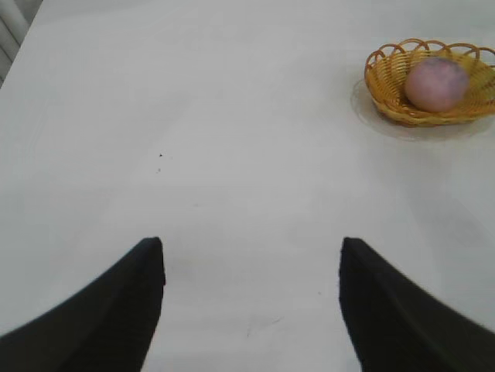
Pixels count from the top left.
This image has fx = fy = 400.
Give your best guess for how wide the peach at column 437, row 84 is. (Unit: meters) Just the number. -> 0.055
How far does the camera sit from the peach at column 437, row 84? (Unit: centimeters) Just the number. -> 38.4
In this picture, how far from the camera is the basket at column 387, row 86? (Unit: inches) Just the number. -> 16.8
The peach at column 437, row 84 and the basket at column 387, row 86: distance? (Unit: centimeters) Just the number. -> 5.5
